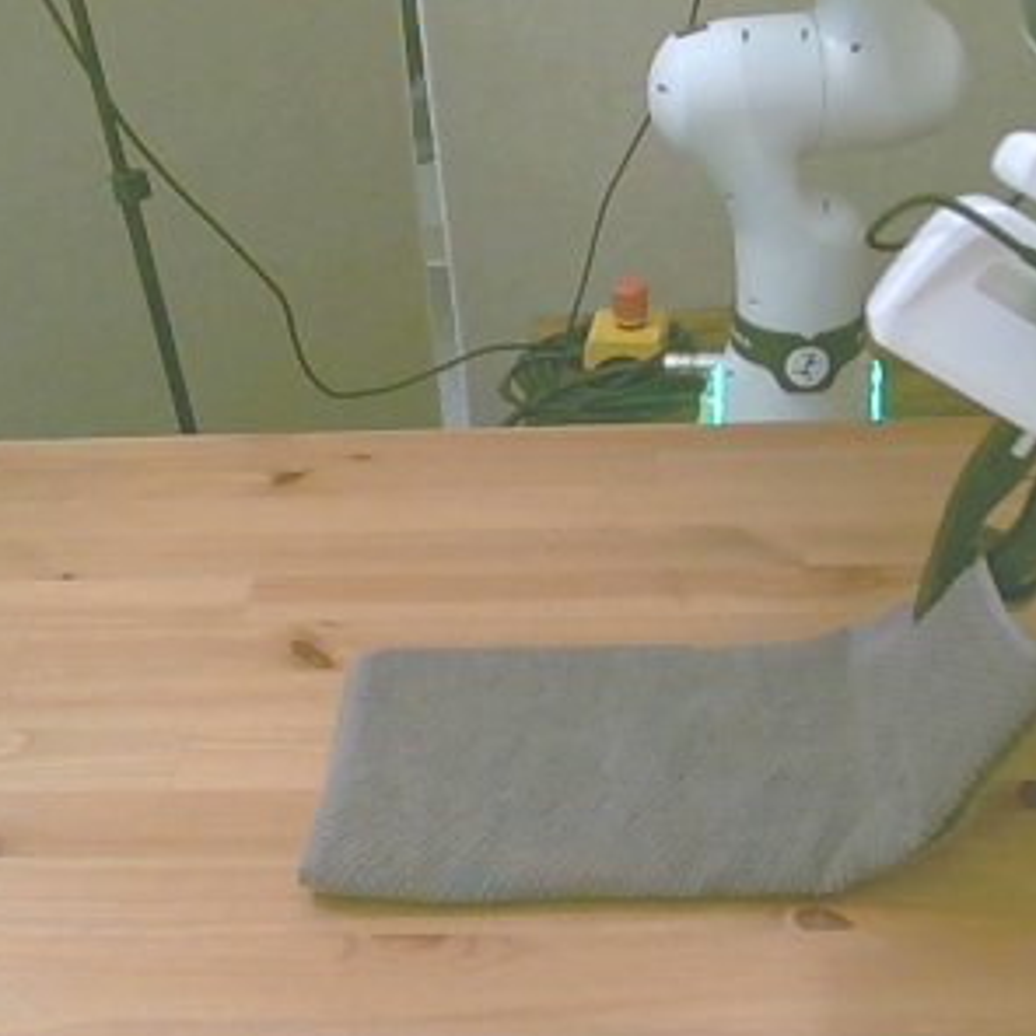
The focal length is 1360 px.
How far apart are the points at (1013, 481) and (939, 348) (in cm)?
7.0
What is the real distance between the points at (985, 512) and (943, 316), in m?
0.091
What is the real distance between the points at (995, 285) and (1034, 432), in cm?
6.7
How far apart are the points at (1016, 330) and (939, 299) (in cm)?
3.5
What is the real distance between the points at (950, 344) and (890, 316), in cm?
2.8
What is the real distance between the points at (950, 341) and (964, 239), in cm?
4.3
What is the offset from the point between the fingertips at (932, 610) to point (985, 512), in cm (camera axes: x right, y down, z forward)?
1.6, -4.5, -2.9
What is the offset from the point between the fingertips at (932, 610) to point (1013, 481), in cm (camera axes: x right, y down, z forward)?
2.6, -5.8, -3.5
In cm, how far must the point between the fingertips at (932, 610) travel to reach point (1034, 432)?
9.5
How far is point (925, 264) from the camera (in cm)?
55.4
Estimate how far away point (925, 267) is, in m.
0.555
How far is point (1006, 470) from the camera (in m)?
0.589
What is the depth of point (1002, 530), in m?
0.597
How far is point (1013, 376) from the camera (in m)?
0.568
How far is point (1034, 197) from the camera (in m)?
0.532
